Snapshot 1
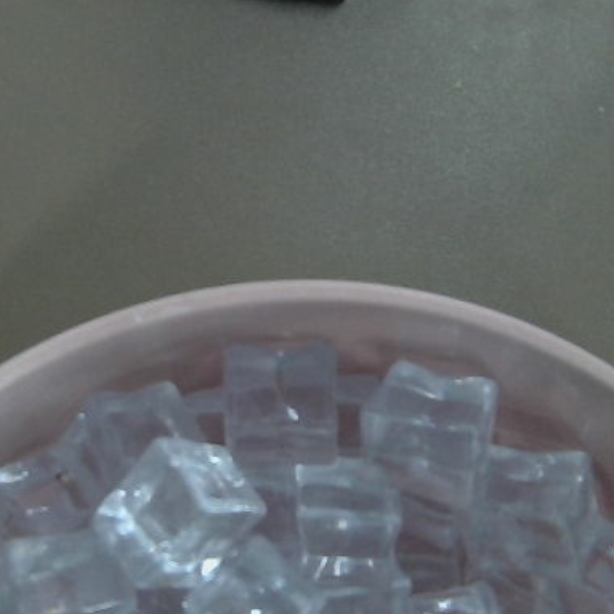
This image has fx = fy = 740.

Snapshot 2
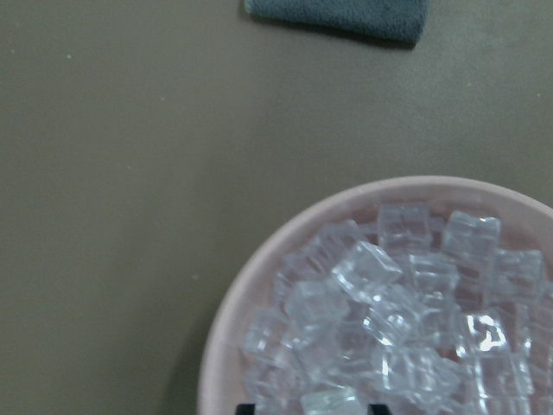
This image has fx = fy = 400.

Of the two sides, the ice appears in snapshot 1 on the left.
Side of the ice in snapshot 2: right.
